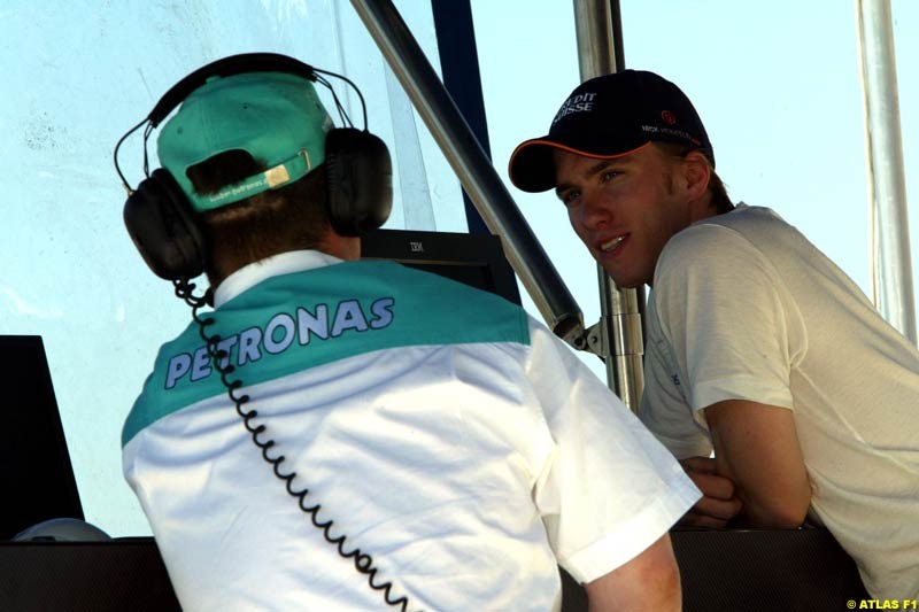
Along the camera's viewing axis, the green baseball cap at [251, 130] is 153 cm out.
Along the camera's viewing axis, the man wearing headphones at [367, 399] is 143 cm out.
Along the camera's viewing axis, the headphone headband is 161 cm out.
Along the camera's viewing axis, the spot at pixel [727, 381] is 191 cm out.
